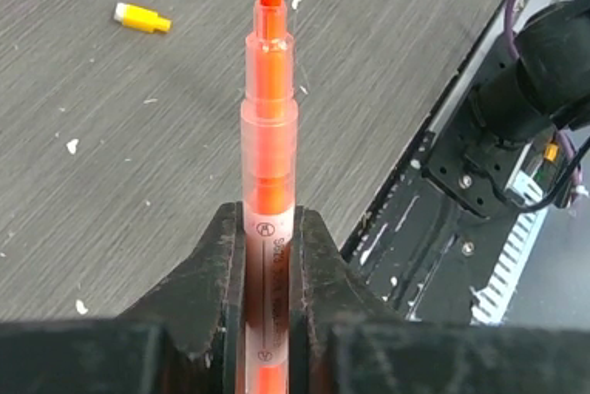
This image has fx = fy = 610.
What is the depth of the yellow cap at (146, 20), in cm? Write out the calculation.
Physical span ≈ 4.1 cm
Edges: (114, 11), (169, 27)
Apparent span = sqrt((169 - 114)^2 + (27 - 11)^2) = 57 px
Distance = focal length * physical span / apparent span = 610 * 4.1 / 57 = 43.9 cm
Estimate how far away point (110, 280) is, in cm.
38.2
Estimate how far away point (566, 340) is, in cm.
3.4
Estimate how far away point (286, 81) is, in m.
0.099
